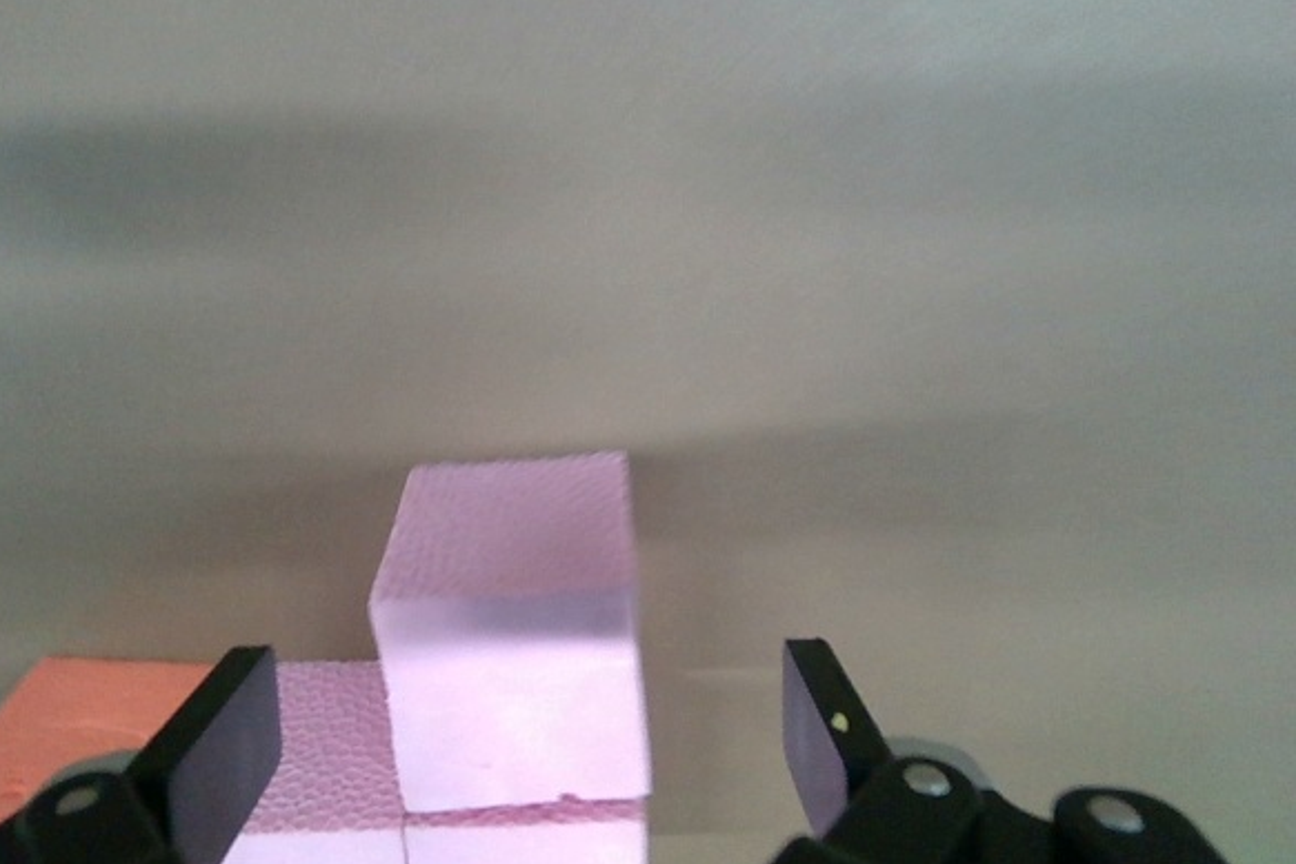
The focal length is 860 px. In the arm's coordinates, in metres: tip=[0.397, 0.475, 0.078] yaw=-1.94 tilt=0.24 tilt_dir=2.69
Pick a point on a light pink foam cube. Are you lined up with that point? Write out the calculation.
Light pink foam cube: pixel (514, 660)
Going straight down, the gripper lands at: (543, 557)
Error right in the picture: about -0.007 m
Error up in the picture: about -0.019 m
Picture right, in the arm's axes = (cos(yaw), sin(yaw)) = (cos(-1.94), sin(-1.94)) = (-0.361, -0.933)
Picture up, in the arm's axes = (-sin(yaw), cos(yaw)) = (0.933, -0.361)
Move = error right * picture right + error up * picture up = -0.007 * (-0.361, -0.933) + (-0.019) * (0.933, -0.361) = (-0.015, 0.013) m
New position = tip + move = (0.397, 0.475) + (-0.015, 0.013) = (0.382, 0.488) m
Length of the move = sqrt((-0.015)^2 + 0.013^2) = 0.01985 m
Lined up (within 0.02 m)? 0.01985 < 0.02, so yes
